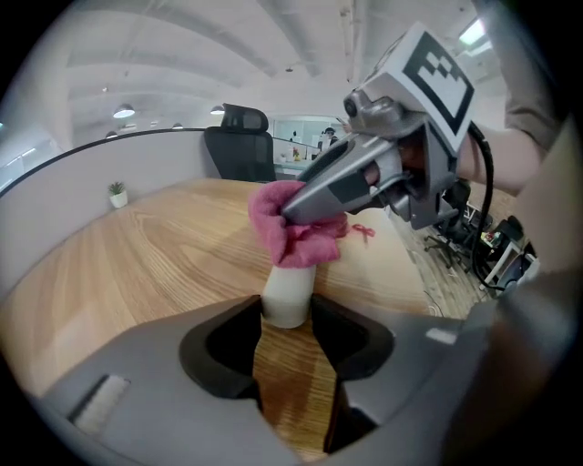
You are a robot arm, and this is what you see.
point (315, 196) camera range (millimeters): 97
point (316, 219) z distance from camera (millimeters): 113
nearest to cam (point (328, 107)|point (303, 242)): point (303, 242)
